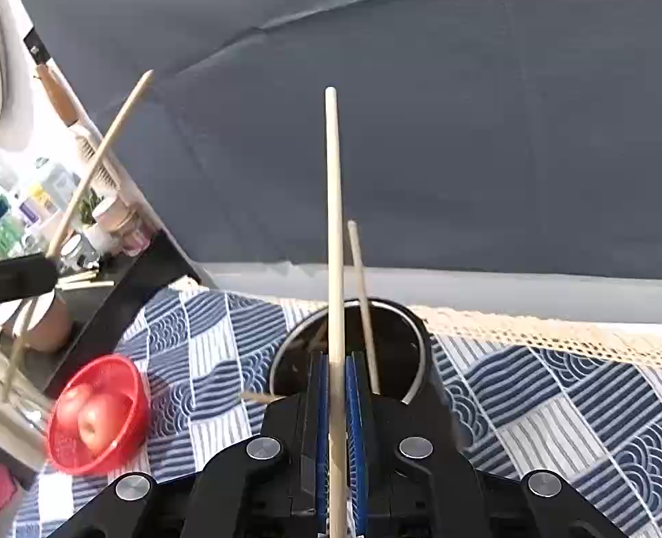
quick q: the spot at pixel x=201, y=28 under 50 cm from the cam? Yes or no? yes
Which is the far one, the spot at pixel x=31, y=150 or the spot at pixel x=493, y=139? the spot at pixel x=31, y=150
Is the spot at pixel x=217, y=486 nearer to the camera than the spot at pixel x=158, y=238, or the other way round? the spot at pixel x=217, y=486
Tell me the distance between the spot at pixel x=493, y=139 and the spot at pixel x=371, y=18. 14.0 cm
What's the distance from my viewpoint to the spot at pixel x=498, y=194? 36.1 cm
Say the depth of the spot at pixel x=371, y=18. 28.4 cm
